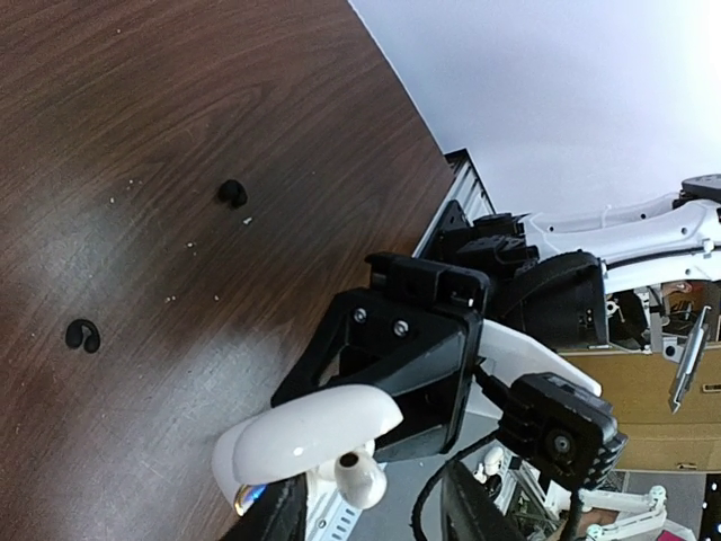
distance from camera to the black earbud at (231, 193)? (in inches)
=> 12 inches
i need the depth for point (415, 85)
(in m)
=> 0.58 metres
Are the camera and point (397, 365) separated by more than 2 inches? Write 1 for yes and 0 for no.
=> 1
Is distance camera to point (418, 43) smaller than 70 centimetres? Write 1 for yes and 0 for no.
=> 1
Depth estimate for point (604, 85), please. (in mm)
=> 441 millimetres
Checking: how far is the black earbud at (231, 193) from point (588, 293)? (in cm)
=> 29 centimetres
